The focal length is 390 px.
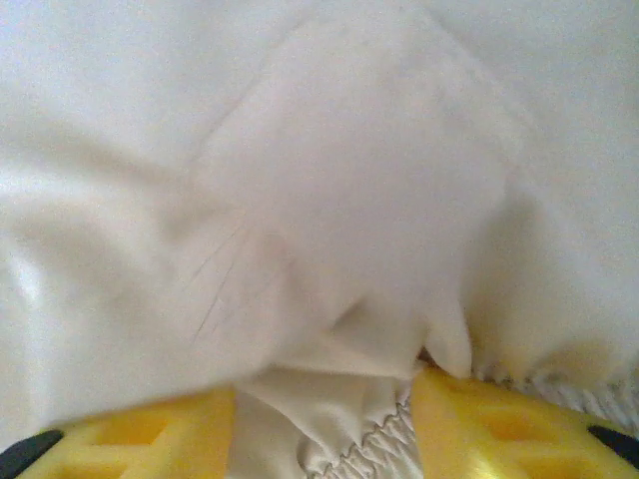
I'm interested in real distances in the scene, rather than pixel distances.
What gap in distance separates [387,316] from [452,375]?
0.018 metres

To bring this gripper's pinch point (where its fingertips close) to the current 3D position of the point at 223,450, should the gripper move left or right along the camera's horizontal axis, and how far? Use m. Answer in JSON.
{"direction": "left", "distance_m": 0.021}

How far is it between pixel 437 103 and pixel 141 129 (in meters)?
0.062

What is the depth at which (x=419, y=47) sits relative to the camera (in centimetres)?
7.6

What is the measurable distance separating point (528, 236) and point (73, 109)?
0.100m

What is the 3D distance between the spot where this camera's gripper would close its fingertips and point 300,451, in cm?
1.8

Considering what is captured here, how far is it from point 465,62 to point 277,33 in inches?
1.49

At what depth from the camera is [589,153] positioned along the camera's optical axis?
7.8 centimetres

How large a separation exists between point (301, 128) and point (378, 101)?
0.016 metres

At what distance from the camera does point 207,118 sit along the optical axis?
0.083 m

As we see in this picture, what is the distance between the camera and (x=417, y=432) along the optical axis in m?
0.085

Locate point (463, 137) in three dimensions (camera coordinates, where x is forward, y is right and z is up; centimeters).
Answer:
(7.8, 3.0, 2.1)

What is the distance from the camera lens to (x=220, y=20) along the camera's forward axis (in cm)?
8.0

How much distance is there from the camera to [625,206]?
3.10 inches

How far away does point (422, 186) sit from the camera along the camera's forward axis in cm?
7.9

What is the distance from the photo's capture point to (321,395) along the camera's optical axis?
8.9 cm

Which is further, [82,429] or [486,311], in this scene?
[486,311]

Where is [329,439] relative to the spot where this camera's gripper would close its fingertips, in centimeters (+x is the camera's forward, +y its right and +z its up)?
(0.0, 0.2, -1.2)

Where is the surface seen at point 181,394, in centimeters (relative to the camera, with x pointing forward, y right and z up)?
(7.7, -2.7, -3.1)

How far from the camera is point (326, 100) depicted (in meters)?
0.079

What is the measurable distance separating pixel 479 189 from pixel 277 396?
0.062m

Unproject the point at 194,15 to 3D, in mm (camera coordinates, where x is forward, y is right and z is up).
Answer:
(80, -25, 47)
